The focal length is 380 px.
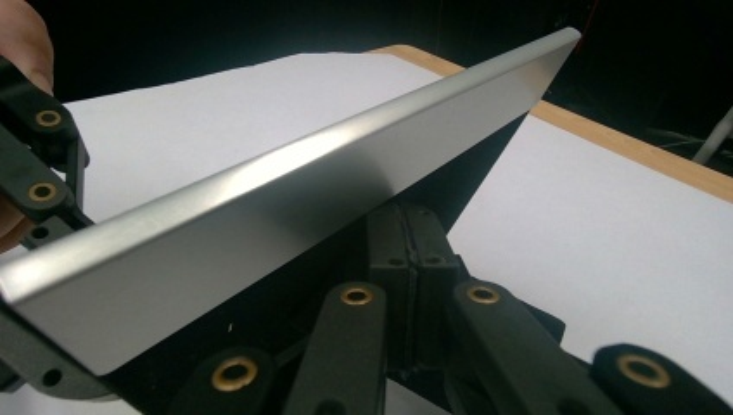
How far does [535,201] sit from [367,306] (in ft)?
0.89

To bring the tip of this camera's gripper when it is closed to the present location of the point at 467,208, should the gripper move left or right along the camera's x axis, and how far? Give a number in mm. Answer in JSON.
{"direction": "right", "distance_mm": 69}

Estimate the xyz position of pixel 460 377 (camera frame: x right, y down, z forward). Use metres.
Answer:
(0.018, 0.033, 0.072)

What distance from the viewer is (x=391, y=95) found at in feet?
1.41

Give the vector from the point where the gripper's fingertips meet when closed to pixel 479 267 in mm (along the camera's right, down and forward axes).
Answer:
(65, 33, 133)

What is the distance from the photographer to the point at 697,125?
131.4 centimetres

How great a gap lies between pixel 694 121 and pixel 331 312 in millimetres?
1728

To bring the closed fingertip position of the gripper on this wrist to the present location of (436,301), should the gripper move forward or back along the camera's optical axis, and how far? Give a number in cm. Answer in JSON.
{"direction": "back", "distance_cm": 3.3}

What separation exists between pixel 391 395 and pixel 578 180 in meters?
0.25

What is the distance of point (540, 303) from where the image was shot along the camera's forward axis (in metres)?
0.23

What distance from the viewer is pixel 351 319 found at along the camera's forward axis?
63 millimetres

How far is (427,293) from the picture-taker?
7.9 cm

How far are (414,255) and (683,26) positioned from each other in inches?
63.09

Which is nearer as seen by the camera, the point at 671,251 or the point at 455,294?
the point at 455,294

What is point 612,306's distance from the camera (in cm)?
22.6

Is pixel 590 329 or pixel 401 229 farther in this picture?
pixel 590 329

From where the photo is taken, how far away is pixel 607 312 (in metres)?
0.22

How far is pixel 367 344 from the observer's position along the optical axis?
0.189 feet

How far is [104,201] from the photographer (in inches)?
10.66

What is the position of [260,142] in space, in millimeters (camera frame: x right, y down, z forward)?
(-96, -58, 340)

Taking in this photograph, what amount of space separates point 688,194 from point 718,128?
4.206 ft

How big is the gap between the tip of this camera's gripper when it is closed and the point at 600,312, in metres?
0.18

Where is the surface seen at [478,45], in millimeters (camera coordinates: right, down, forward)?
(408, -588, 1364)

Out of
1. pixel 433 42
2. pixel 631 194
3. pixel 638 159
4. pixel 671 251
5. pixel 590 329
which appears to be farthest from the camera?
pixel 433 42

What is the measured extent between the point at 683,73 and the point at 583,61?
37.0 cm

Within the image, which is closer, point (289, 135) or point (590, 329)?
point (590, 329)

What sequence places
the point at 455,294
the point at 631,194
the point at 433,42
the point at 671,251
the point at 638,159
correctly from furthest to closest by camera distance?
the point at 433,42
the point at 638,159
the point at 631,194
the point at 671,251
the point at 455,294
